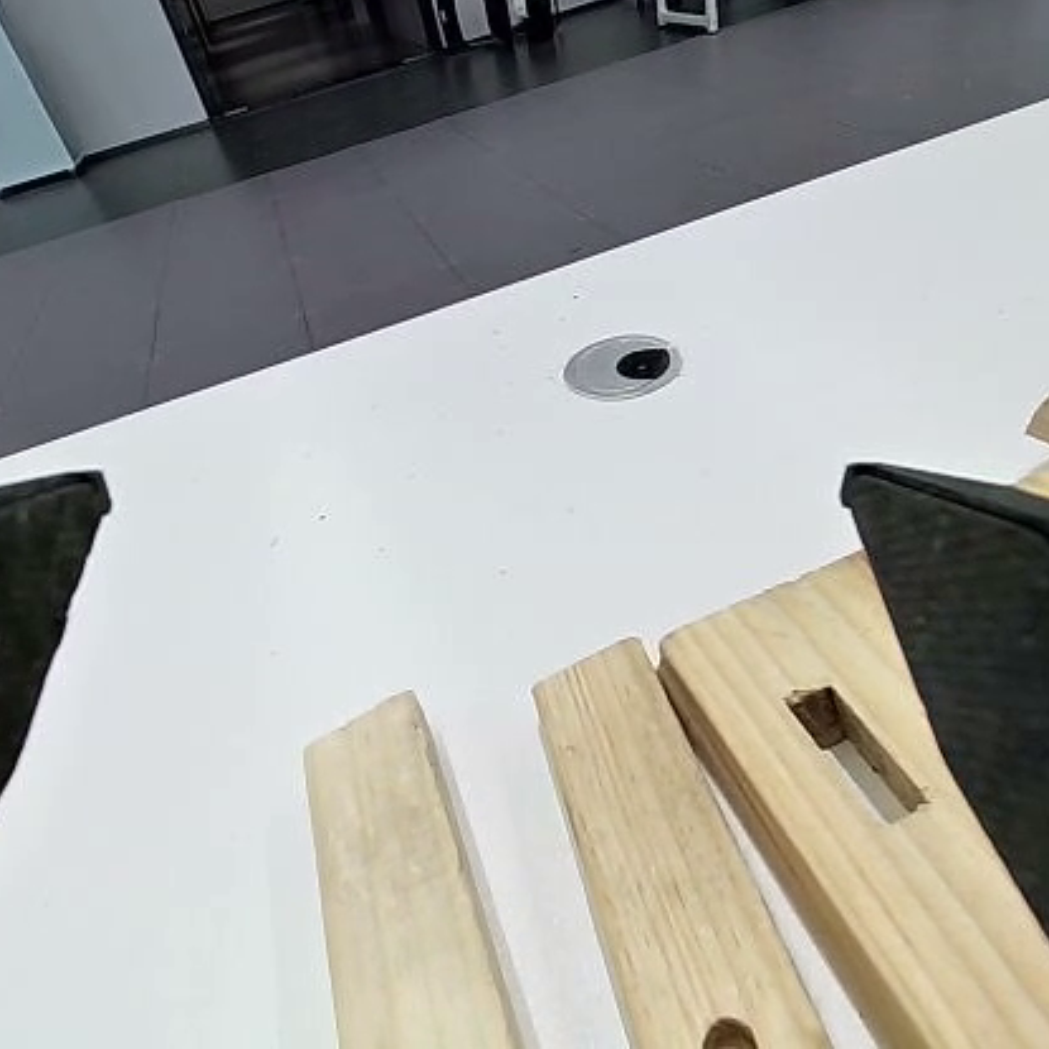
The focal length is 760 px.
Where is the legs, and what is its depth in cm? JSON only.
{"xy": [405, 875], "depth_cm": 19.9}
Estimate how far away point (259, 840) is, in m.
0.23
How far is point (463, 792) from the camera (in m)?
0.23
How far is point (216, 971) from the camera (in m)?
0.20
